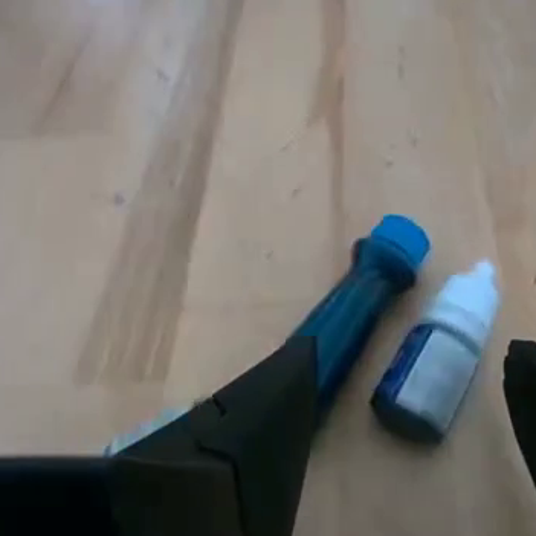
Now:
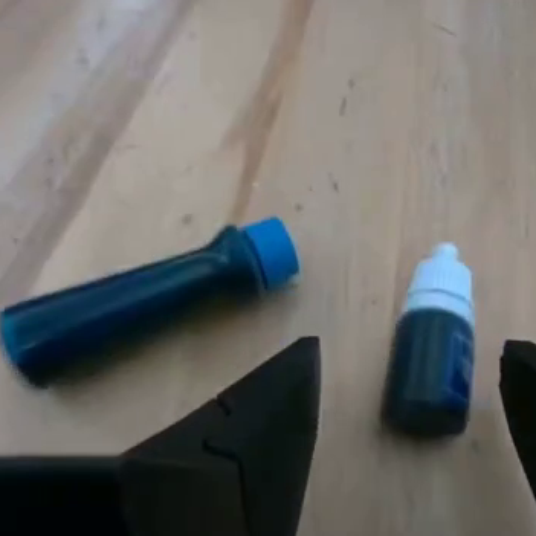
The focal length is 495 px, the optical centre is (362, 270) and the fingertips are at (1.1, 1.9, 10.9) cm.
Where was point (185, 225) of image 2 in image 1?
[297, 195]
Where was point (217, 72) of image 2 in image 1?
[281, 63]
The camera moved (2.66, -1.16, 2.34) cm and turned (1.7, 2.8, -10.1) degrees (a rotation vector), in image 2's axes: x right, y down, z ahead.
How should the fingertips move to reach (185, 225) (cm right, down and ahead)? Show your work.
In image 1: (297, 195)
Lens distortion: small
With the camera's turn undone = (297, 195) rotated by (-1.7, -2.8, 10.1) degrees = (286, 197)
Shift in x = 286 − 185 = 101 px
Pixels from centre = 286 − 362 = -76 px
Depth = (focal length × move right − pixels from centre × move ahead) ÷ shift = (495 × 2.66 − (-76) × 2.34) ÷ 101 = (1316.7 − (-177.84)) ÷ 101 = 1494.54 ÷ 101 = 14.8 cm
Right of the camera = (x − centre x) × depth ÷ focal length = (185 − 362) × 14.8 ÷ 495 = -5.3 cm
Down from the camera = (y − centre y) × depth ÷ focal length = (225 − 270) × 14.8 ÷ 495 = -1.3 cm
From the fingertips = (right, down, depth) − fingertips = (-5.3, -1.3, 14.8) − (1.1, 1.9, 10.9) = (-6.4, -3.2, 3.9) cm
Is that point where the fingertips would close? no
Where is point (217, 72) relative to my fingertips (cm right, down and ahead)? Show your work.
In image 1: (281, 63)
Lens distortion: small
With the camera's turn undone = (281, 63) rotated by (-1.7, -2.8, 10.1) degrees = (293, 66)
Shift in x = 293 − 217 = 76 px
Pixels from centre = 293 − 362 = -69 px
Depth = (focal length × move right − pixels from centre × move ahead) ÷ shift = (495 × 2.66 − (-69) × 2.34) ÷ 76 = (1316.7 − (-161.46)) ÷ 76 = 1478.16 ÷ 76 = 19.4 cm
Right of the camera = (x − centre x) × depth ÷ focal length = (217 − 362) × 19.4 ÷ 495 = -5.7 cm
Down from the camera = (y − centre y) × depth ÷ focal length = (72 − 270) × 19.4 ÷ 495 = -7.8 cm
From the fingertips = (right, down, depth) − fingertips = (-5.7, -7.8, 19.4) − (1.1, 1.9, 10.9) = (-6.8, -9.7, 8.5) cm
Is that point where the fingertips would close? no
